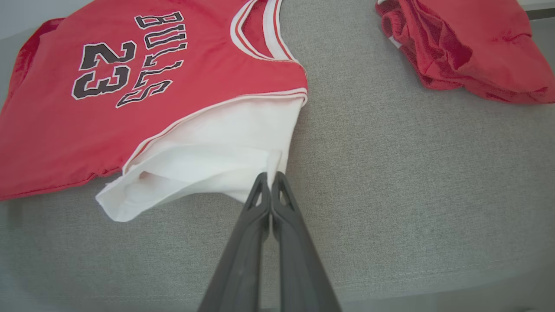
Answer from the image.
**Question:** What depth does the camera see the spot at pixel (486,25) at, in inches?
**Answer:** Maybe 8.1 inches.

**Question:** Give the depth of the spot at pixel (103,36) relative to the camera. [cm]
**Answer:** Somewhere near 27.8 centimetres.

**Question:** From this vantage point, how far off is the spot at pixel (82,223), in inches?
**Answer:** Looks like 8.9 inches.

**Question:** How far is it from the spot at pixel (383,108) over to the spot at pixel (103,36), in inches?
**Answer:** ~14.7 inches

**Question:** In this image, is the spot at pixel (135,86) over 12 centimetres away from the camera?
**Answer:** Yes

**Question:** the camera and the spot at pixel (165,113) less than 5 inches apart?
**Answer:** No

